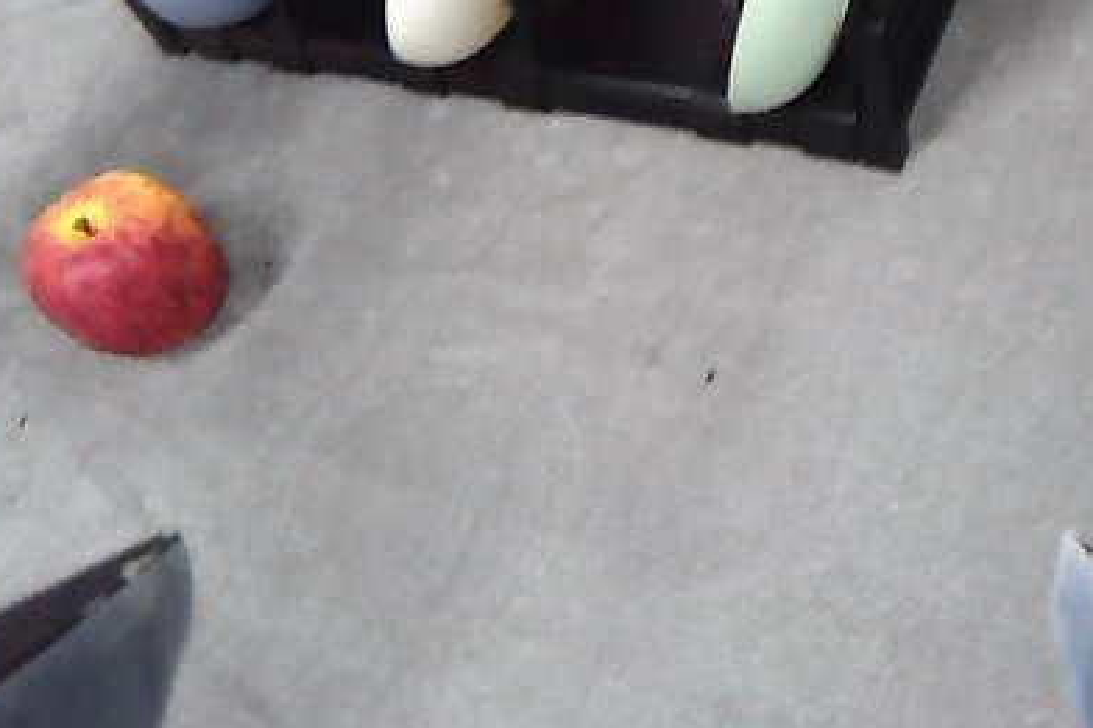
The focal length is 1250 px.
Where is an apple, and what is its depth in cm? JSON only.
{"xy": [124, 266], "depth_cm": 49.6}
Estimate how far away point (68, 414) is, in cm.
53.5
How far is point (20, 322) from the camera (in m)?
0.572
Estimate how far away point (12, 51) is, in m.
0.686
